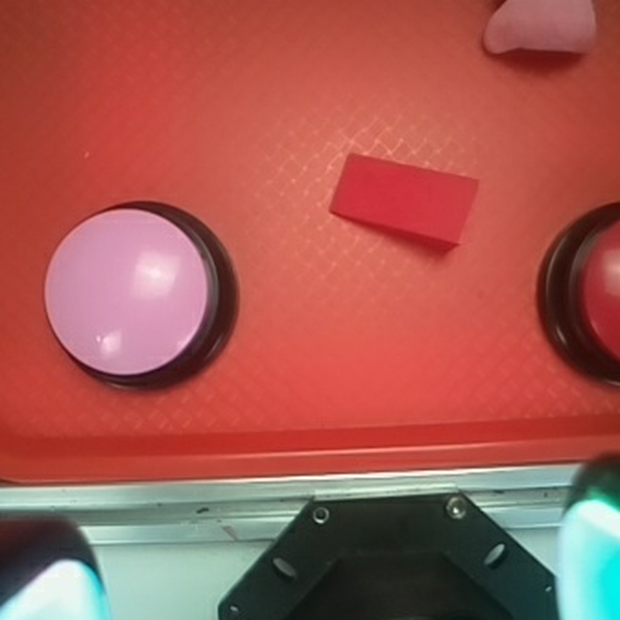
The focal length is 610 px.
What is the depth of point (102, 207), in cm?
28.8
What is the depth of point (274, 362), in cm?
28.8
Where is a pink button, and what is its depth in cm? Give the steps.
Position in the image: (130, 281)
Edges: (91, 217), (165, 366)
Size in pixels = √((165 - 91)² + (366 - 217)²) = 166 px
True size ≈ 7.1 cm
Distance from the camera = focal length × true size / size in pixels = 610 × 7.1 / 166 = 26.1 cm
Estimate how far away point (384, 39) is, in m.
0.29
